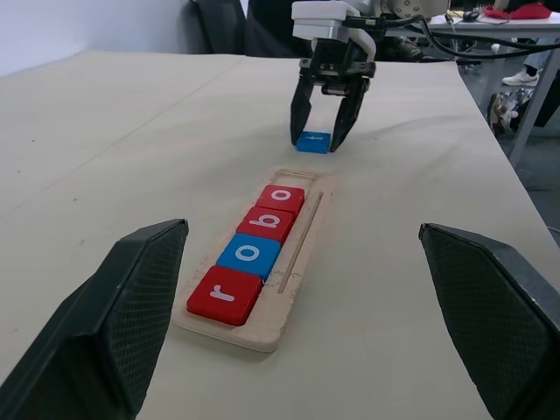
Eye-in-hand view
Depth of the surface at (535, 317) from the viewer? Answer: The depth is 6.0 cm.
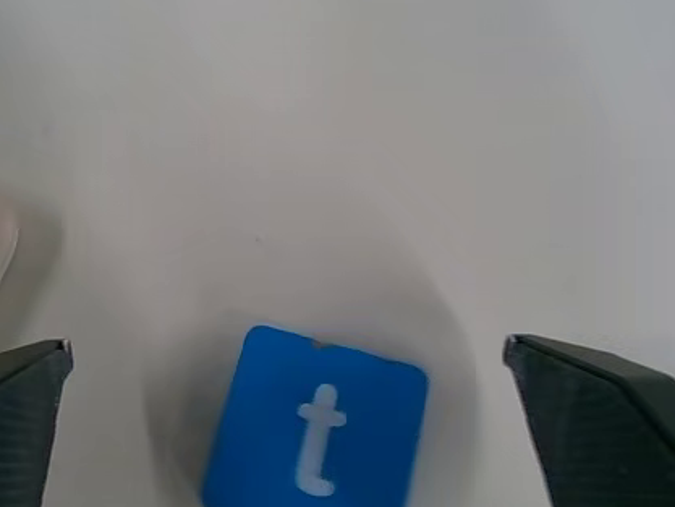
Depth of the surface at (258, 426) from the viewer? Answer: The depth is 11.2 cm.
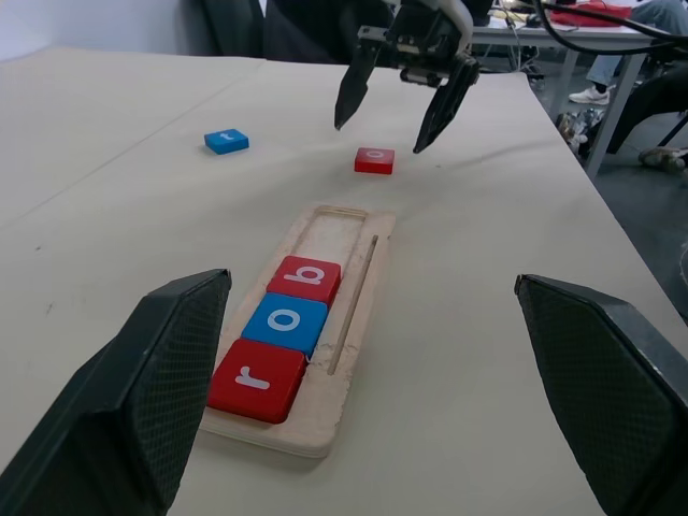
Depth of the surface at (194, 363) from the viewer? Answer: The depth is 7.7 cm.
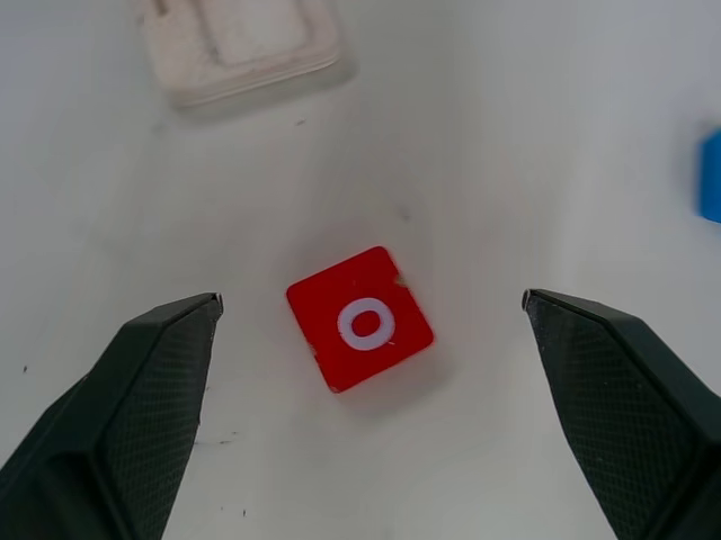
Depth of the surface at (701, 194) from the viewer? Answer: The depth is 17.6 cm.
